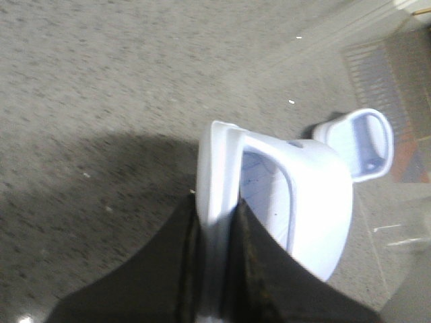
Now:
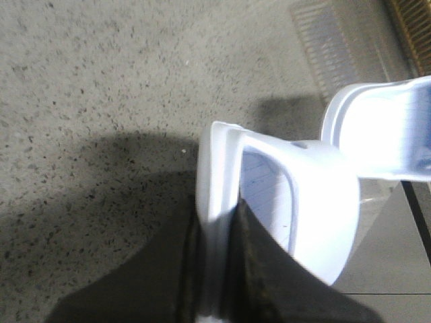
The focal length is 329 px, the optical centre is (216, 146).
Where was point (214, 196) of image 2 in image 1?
moved
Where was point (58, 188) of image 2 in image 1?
hidden
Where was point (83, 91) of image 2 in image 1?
hidden
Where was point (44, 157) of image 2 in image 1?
hidden
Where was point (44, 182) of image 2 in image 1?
hidden
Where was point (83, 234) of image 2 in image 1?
hidden
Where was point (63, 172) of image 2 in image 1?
hidden
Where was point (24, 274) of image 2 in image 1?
hidden
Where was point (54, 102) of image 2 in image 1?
hidden
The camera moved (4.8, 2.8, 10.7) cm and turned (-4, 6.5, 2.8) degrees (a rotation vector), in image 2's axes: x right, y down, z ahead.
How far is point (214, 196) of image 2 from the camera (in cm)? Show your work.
Match in image 1: it moved, so can't triangulate
Depth by eye ≈ 11.6 cm
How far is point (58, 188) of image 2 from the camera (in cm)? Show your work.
Match in image 1: hidden, so can't triangulate
Depth by eye ≈ 16.4 cm
